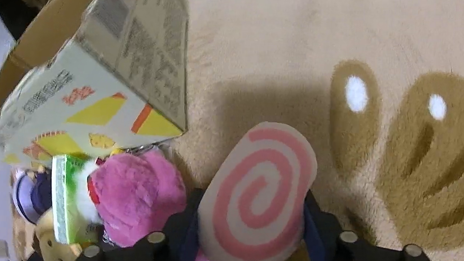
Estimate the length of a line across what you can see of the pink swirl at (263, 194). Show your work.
Actual size ≈ 3.9 cm
Edges: (220, 184), (302, 204)
Size in the image = sqrt((302 - 220)^2 + (204 - 184)^2) = 84 px
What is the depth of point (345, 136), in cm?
15.4
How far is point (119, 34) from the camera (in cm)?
10.0
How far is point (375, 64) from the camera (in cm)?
16.4
